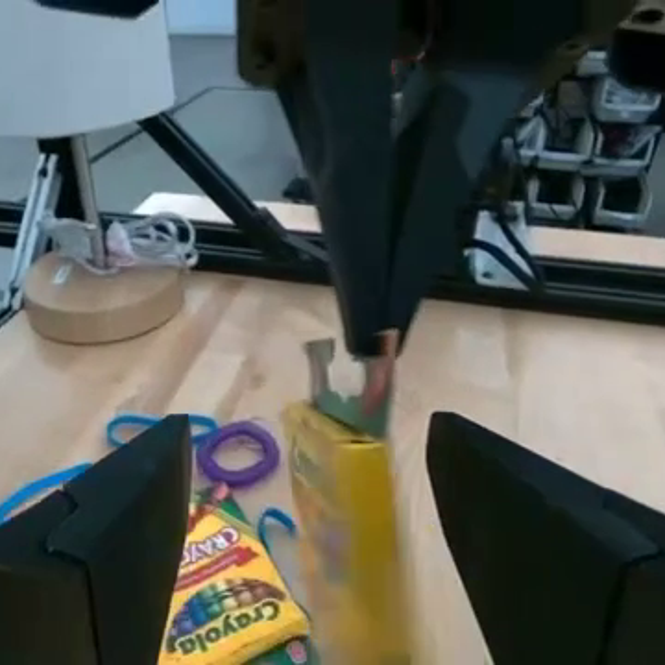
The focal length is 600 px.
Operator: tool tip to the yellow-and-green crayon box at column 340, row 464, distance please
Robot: 14 mm.
